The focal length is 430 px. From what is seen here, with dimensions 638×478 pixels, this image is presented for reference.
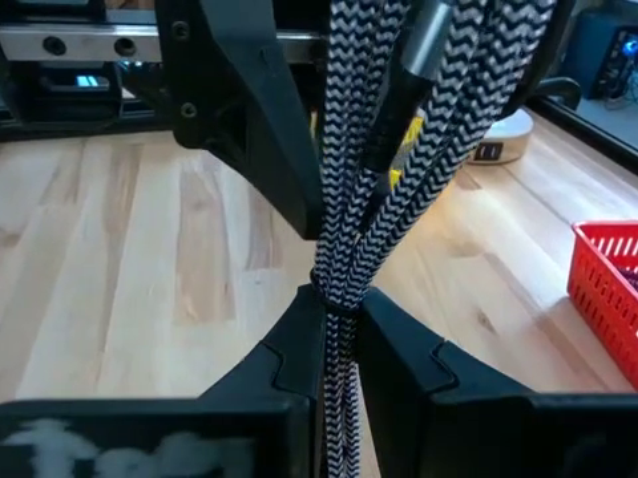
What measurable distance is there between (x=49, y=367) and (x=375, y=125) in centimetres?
27.4

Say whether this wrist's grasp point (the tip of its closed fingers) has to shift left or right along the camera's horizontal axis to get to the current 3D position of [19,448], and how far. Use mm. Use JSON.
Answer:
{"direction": "left", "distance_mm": 32}

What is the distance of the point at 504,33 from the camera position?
0.223 ft

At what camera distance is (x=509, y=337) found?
0.979ft

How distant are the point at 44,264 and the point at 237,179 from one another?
0.195 meters

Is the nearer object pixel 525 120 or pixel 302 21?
pixel 302 21

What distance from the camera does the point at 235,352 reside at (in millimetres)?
280

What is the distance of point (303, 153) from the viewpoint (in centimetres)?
9.2

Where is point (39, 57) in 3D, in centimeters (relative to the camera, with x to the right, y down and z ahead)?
(-8.5, -5.5, 12.7)

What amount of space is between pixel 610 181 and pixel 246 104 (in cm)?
49.7

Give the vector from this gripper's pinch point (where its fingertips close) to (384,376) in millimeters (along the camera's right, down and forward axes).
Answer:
(6, 9, -24)

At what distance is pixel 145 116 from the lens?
53.2 cm

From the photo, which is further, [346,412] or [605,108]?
[605,108]

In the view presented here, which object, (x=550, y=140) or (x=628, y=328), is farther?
(x=550, y=140)

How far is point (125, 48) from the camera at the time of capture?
5.20 inches

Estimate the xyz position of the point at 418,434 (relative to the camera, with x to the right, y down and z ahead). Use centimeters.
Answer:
(1.6, 3.2, 7.0)

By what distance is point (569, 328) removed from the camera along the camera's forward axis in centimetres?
30.7

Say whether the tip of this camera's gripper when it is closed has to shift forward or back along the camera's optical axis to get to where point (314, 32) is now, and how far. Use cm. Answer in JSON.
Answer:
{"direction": "forward", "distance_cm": 3.1}

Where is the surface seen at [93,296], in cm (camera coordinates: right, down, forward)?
(-16.7, 4.3, 31.3)

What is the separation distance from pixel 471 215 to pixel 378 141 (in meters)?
0.355

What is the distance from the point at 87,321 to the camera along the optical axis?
0.294 metres

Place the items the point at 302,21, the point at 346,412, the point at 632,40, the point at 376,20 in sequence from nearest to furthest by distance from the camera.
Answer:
the point at 376,20 → the point at 346,412 → the point at 302,21 → the point at 632,40

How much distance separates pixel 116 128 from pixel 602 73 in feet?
11.678

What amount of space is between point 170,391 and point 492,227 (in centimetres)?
30.3

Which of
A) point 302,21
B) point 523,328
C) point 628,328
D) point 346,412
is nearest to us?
point 346,412

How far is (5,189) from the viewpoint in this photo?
0.424 m

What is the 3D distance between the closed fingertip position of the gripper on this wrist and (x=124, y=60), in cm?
10.3
